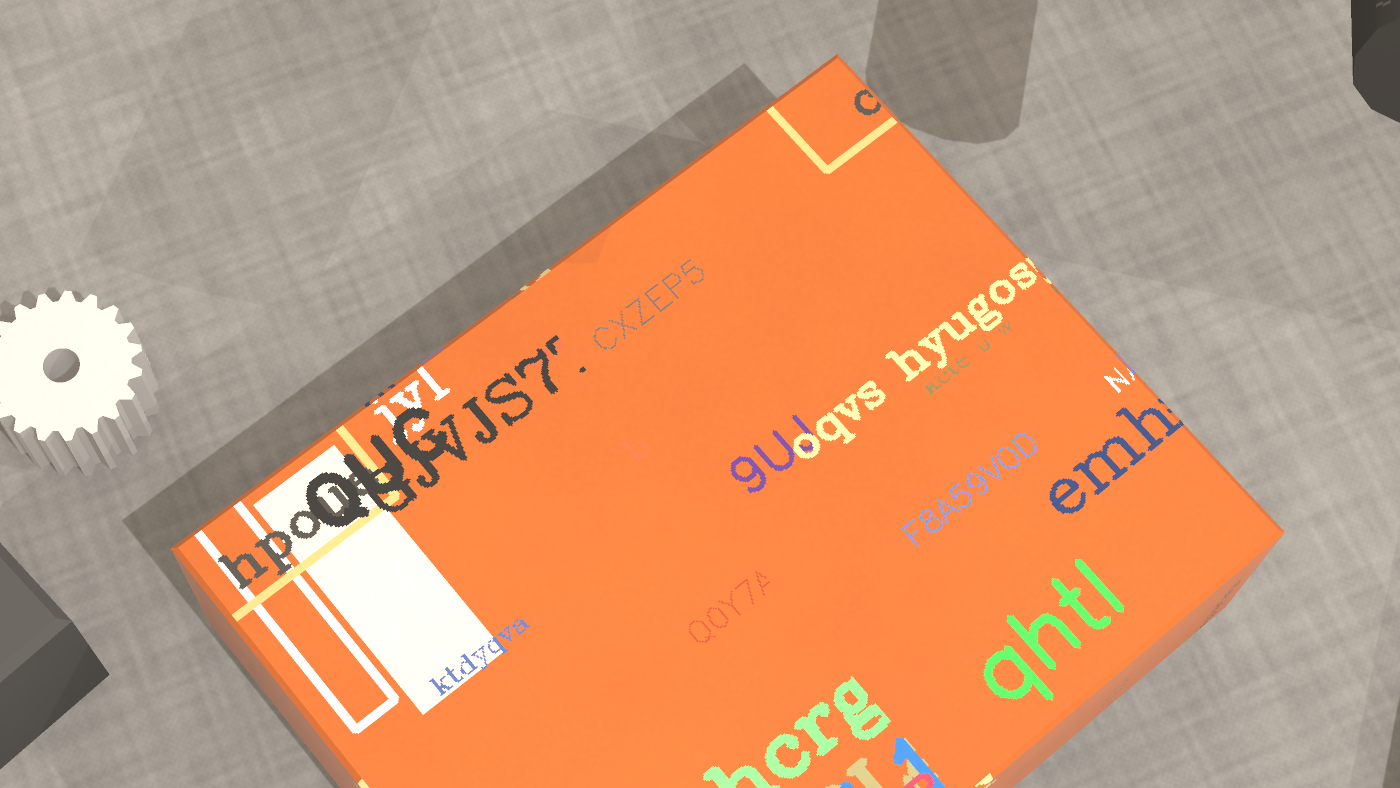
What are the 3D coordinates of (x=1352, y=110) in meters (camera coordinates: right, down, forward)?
(0.106, -0.046, 0.434)

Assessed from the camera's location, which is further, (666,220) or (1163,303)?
(1163,303)

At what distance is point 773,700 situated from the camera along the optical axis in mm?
356

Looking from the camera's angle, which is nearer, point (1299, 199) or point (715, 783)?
point (715, 783)

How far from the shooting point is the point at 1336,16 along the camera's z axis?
1.442 feet

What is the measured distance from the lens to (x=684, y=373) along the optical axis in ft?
1.219

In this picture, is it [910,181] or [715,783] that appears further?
[910,181]

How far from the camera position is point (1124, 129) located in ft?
1.415

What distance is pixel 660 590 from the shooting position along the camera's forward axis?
1.184 ft

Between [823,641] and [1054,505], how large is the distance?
37mm

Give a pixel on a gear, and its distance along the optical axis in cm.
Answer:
(74,383), 39.3 cm

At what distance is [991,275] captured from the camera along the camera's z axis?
378 mm

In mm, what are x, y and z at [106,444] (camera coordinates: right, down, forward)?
(-88, 7, 398)

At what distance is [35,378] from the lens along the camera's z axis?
1.290 ft

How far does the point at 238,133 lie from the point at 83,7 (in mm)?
34

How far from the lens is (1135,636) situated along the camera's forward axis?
361 mm

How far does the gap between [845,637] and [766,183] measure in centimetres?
6.7

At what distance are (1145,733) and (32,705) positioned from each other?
16.1cm
